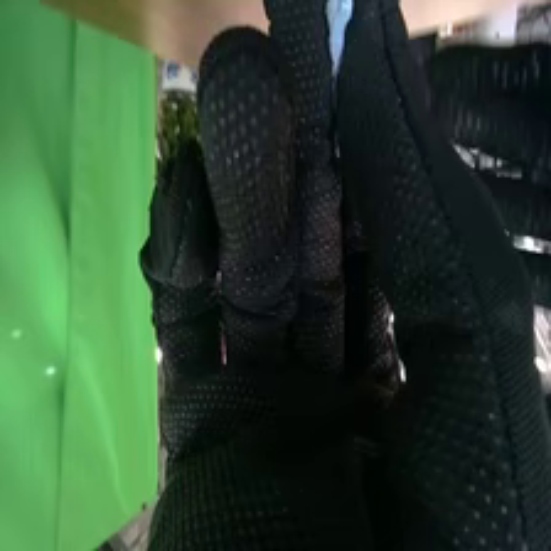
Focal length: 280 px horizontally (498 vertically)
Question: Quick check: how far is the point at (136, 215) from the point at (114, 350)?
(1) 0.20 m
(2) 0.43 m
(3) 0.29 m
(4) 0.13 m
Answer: (3)

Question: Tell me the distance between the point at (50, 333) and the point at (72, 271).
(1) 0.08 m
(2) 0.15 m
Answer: (2)

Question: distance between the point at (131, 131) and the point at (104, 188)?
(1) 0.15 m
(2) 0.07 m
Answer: (1)

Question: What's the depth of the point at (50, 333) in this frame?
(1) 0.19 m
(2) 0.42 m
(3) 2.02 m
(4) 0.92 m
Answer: (4)

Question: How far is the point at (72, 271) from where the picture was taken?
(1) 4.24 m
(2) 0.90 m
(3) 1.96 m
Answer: (2)

